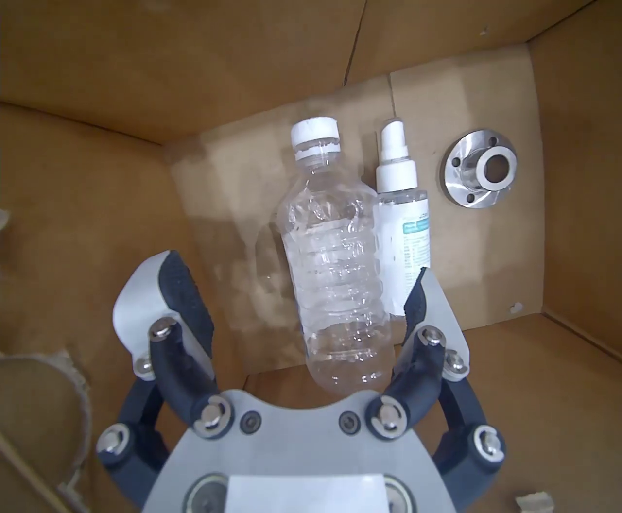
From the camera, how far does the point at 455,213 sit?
7.27 inches

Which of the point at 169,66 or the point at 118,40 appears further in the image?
the point at 169,66

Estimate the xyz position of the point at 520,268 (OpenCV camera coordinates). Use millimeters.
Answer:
(190, 8, 192)

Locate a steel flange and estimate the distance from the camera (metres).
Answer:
(479, 167), 0.158 metres

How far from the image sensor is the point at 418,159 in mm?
176

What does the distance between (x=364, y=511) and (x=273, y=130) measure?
200 mm

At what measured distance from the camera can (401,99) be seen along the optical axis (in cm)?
16.5

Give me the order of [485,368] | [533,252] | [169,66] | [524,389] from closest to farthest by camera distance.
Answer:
[169,66], [524,389], [485,368], [533,252]

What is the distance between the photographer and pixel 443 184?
0.177 m

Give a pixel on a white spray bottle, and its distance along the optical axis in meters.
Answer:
(405, 213), 0.156 meters

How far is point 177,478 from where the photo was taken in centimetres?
4.8

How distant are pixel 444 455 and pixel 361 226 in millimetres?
110

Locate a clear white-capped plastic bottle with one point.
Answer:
(335, 263)

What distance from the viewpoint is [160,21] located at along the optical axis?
2.88 inches

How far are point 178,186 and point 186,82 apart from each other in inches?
3.62

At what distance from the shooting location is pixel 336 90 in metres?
0.165

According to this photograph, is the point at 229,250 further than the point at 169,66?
Yes

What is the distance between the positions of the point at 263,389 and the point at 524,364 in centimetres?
21.2

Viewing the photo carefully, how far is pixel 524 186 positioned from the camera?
17.7cm

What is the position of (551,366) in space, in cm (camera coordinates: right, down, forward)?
(17.9, 7.7, 15.1)
